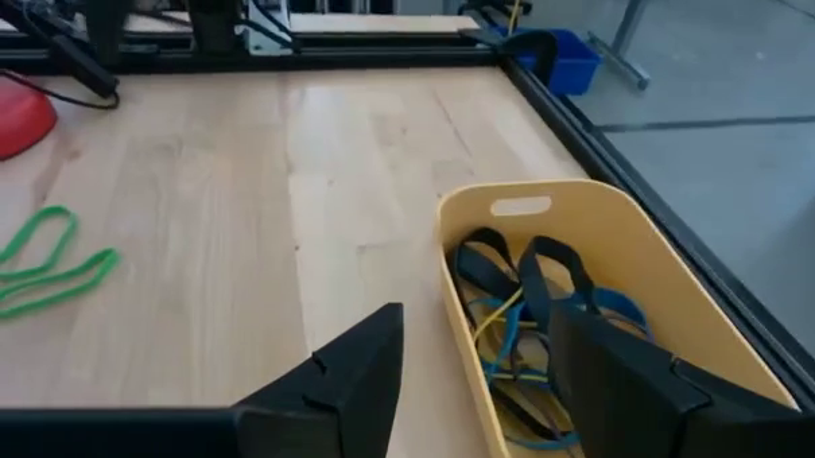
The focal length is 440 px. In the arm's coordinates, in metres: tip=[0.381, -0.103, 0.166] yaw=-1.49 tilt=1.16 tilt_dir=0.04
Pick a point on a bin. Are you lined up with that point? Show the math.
Bin: pixel (633, 282)
Spot straight below the gripper: below the image
Error right in the image ≈ 0.139 m
Error up in the image ≈ 0.133 m
Image right, in the arm's axes = (cos(yaw), sin(yaw)) = (cos(-1.49), sin(-1.49)) = (0.081, -0.997)
Image up, in the arm's axes = (-sin(yaw), cos(yaw)) = (0.997, 0.081)
Move = error right · image right + error up · image up = 0.139 · (0.081, -0.997) + 0.133 · (0.997, 0.081) = (0.144, -0.128) m
Target = tip + move = (0.381, -0.103) + (0.144, -0.128) = (0.525, -0.231) m
Length of the move = √(0.144² + (-0.128)²) = 0.193 m
Lined up (within 0.02 m)? 0.193 ≥ 0.02, so no
